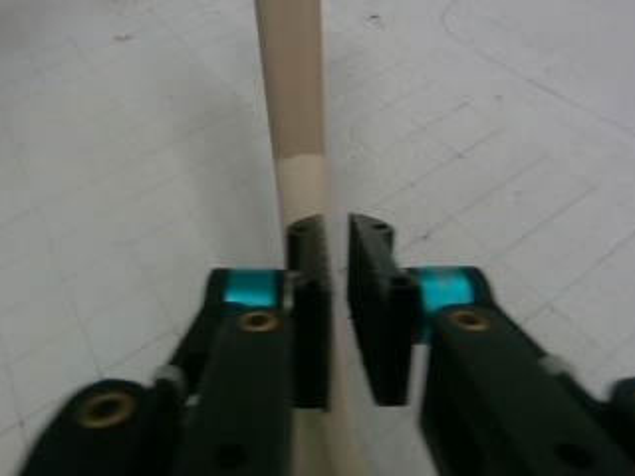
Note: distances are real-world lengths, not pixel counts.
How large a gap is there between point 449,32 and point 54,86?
0.651ft

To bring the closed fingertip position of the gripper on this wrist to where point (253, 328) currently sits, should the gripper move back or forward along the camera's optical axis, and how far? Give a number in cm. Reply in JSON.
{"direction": "back", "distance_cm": 4.8}

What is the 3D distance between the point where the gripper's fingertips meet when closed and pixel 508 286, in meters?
0.060

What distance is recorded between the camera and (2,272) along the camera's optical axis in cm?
14.5

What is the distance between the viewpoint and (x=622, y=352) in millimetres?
121

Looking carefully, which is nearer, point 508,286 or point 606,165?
point 508,286

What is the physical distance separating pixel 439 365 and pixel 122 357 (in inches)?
3.89

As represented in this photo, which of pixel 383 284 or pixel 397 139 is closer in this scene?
pixel 383 284

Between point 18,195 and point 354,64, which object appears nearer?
point 18,195

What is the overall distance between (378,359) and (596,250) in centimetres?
10.0

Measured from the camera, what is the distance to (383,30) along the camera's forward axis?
0.219 metres

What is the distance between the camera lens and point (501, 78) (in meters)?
0.191

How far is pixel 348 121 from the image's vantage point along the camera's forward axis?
0.180 metres

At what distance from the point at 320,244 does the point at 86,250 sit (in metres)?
0.105

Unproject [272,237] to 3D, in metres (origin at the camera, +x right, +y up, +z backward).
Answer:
(-0.016, 0.000, -0.148)

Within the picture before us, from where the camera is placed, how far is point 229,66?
20.9 centimetres

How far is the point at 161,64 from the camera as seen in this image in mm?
213

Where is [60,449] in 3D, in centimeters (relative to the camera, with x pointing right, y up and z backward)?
(-2.9, -2.4, -4.6)

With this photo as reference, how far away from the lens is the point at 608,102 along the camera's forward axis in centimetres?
17.9

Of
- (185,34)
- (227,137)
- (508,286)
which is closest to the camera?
(508,286)

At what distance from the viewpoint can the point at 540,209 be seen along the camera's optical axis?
14.9cm

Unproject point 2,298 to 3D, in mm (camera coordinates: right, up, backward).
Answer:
(-107, -21, -139)

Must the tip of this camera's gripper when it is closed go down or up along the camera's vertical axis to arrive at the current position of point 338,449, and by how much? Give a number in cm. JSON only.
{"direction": "down", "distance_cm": 4.0}

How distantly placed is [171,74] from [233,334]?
0.183m

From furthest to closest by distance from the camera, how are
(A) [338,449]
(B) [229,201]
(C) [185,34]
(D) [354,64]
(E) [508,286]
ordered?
1. (C) [185,34]
2. (D) [354,64]
3. (B) [229,201]
4. (E) [508,286]
5. (A) [338,449]

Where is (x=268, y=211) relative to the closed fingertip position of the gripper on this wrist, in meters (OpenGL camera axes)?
(-0.020, 0.016, -0.042)

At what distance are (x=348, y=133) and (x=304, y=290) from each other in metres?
0.116
